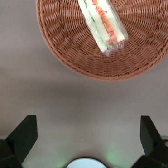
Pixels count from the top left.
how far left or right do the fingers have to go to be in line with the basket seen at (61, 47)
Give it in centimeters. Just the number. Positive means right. -7.9
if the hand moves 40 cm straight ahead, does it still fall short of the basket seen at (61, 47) no
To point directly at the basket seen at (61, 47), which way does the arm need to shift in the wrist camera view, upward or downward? up
